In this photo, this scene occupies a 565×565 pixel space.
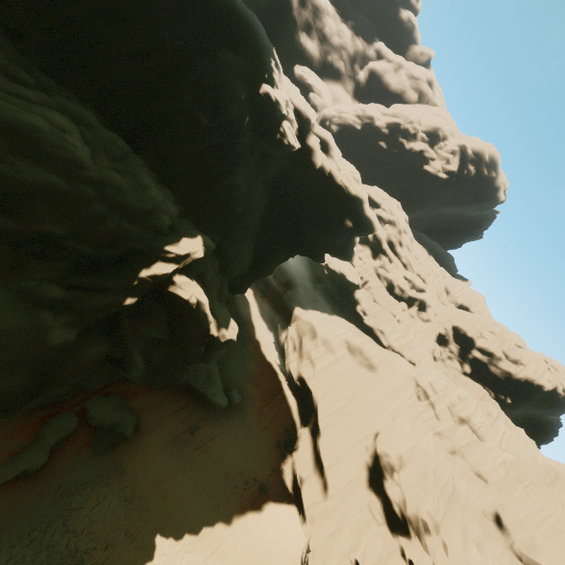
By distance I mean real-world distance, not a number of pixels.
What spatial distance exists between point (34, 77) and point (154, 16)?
6.41 metres

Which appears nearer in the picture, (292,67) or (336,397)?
(336,397)

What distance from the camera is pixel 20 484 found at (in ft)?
45.4

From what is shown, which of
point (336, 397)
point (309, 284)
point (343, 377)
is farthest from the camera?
point (309, 284)

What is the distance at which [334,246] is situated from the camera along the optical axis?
94.9ft

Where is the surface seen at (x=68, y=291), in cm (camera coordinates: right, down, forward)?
(-811, 33, 1151)

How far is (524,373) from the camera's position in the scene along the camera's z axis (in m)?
42.2

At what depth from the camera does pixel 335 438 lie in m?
27.4

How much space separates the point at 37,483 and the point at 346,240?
89.6 feet

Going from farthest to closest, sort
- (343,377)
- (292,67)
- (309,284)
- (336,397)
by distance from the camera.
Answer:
(292,67) → (309,284) → (343,377) → (336,397)

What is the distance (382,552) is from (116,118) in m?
31.0

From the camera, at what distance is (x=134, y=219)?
13.5m

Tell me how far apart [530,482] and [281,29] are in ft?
287

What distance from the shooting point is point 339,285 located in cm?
4405

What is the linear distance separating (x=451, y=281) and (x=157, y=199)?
58.2 meters

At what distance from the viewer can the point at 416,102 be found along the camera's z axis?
76163mm

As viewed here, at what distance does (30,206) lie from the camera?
10.7 metres

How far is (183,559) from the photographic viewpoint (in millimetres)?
18193

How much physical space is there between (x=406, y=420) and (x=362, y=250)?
1093 inches

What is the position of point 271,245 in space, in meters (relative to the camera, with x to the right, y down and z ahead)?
(-0.93, -3.18, 26.09)

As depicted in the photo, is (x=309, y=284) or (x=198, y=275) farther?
(x=309, y=284)

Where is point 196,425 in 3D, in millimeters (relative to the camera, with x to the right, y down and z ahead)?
(-6473, 10717, 23275)

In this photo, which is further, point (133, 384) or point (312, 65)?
point (312, 65)
